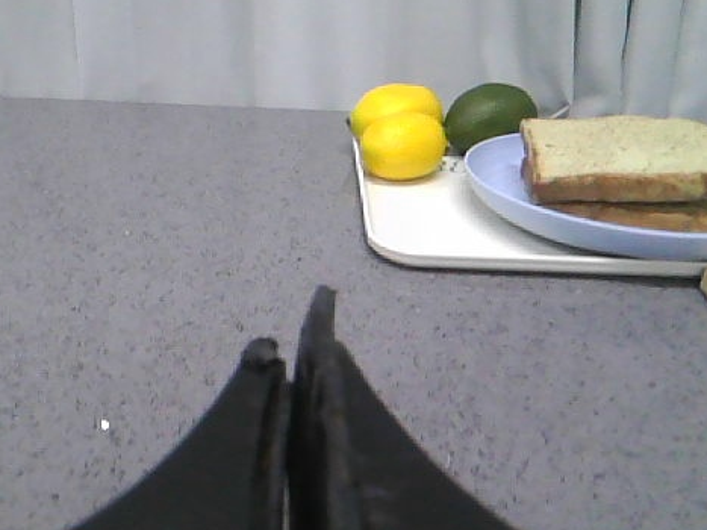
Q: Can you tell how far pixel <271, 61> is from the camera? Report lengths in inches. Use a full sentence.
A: Relative to the camera, pixel <271, 61> sits at a depth of 30.4 in.
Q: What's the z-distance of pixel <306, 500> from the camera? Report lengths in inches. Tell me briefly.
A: Pixel <306, 500> has a depth from the camera of 3.9 in.
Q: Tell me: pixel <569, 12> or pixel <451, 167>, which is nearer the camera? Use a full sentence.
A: Comparing pixel <569, 12> and pixel <451, 167>, the smaller distance from the camera belongs to pixel <451, 167>.
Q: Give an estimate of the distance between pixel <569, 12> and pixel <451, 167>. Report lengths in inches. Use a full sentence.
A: The segment joining pixel <569, 12> and pixel <451, 167> has a length of 9.4 in.
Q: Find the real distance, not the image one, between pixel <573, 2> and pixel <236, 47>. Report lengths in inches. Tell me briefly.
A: From pixel <573, 2> to pixel <236, 47> it is 13.5 in.
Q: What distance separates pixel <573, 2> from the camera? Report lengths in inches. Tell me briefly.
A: The distance between the lens and pixel <573, 2> is 29.6 in.
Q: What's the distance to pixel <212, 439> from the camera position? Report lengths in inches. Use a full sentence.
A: As far as I can tell, pixel <212, 439> is 3.5 in from the camera.
